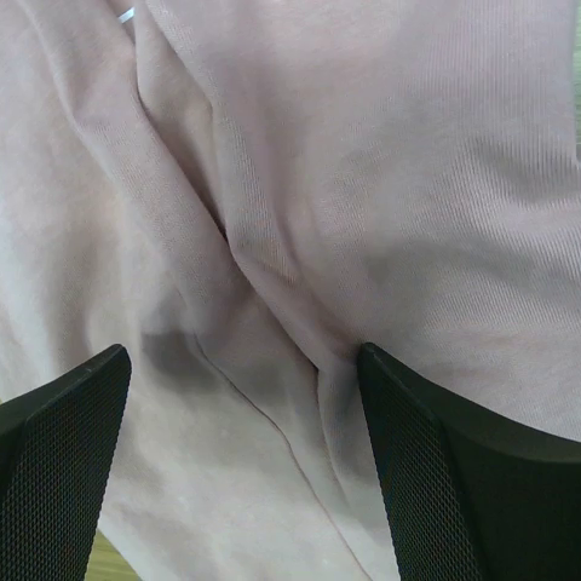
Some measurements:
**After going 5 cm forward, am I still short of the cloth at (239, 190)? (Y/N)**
N

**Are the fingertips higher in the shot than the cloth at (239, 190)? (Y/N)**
N

